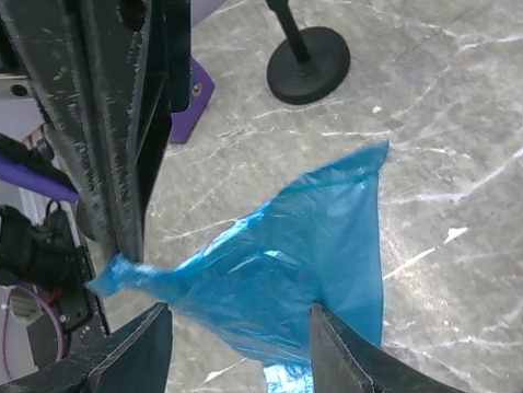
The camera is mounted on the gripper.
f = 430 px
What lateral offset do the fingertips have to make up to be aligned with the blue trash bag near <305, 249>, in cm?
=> 2.4 right
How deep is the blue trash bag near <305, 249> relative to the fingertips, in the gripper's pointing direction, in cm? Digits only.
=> 2.0
